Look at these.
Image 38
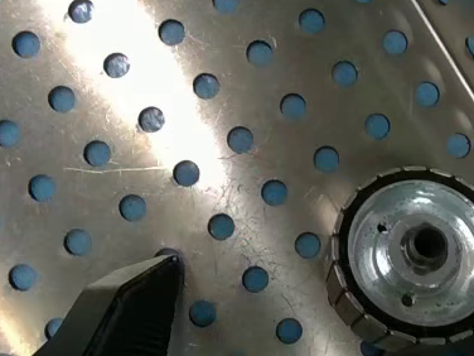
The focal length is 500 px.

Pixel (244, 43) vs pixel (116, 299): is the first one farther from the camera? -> Yes
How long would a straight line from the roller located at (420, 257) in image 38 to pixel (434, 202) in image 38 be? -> ~11 mm
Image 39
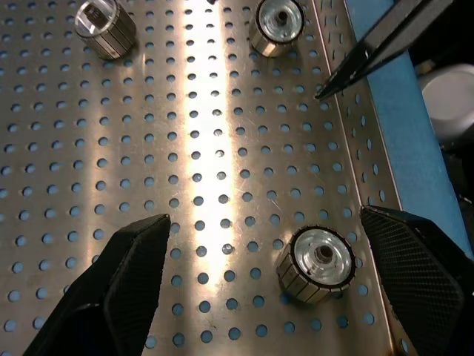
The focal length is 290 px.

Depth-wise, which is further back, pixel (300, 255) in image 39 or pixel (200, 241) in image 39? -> Pixel (200, 241) in image 39
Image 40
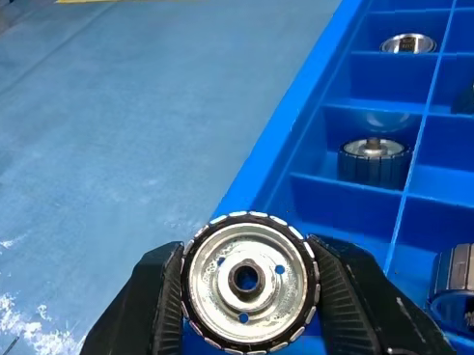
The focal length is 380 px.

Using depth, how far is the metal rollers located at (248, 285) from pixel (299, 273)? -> ~13 mm
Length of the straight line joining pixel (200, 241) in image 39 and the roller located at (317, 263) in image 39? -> ~67 mm
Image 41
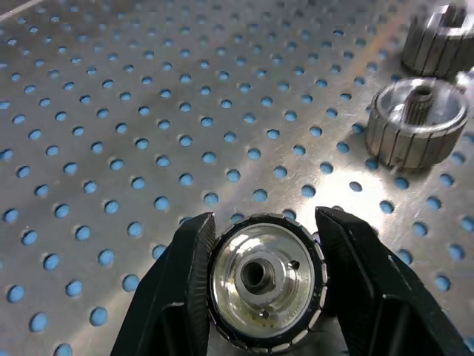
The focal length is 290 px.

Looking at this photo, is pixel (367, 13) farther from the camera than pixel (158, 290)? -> Yes
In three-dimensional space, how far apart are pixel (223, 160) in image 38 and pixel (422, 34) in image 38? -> ~56 mm
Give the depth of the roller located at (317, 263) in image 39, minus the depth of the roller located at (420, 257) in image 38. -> 56 mm
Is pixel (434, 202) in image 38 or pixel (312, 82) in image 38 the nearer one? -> Pixel (434, 202) in image 38
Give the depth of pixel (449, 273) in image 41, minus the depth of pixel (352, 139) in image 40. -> -86 mm
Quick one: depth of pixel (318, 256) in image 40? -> ~96 mm
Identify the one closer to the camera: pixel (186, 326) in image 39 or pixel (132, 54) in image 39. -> Pixel (186, 326) in image 39
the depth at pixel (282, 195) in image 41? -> ~135 mm
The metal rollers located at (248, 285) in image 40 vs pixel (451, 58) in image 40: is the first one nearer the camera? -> Yes
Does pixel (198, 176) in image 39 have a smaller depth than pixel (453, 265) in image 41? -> No
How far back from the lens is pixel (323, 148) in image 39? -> ~193 mm
